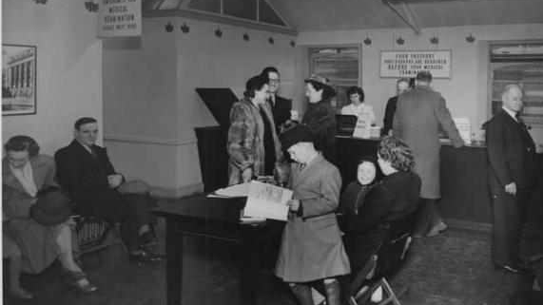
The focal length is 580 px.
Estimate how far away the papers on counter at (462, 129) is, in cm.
654.7
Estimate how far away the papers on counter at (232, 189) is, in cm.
419.5
